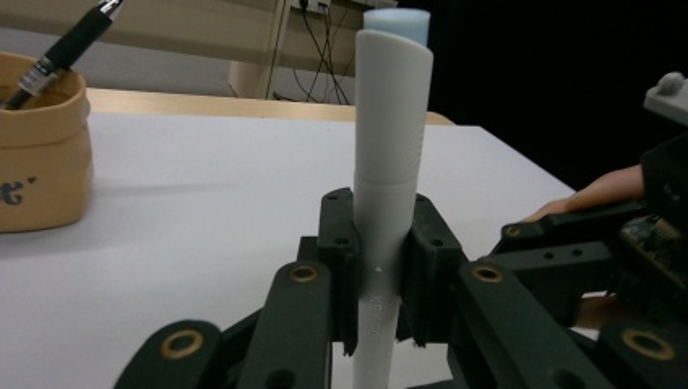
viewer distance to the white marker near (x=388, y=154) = 7.5 cm.
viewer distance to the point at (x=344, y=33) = 165.4 cm.
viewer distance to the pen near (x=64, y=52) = 18.9 cm.
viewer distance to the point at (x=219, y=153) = 31.9 cm.
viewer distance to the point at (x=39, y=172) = 17.6 cm.
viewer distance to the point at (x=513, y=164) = 52.0 cm.
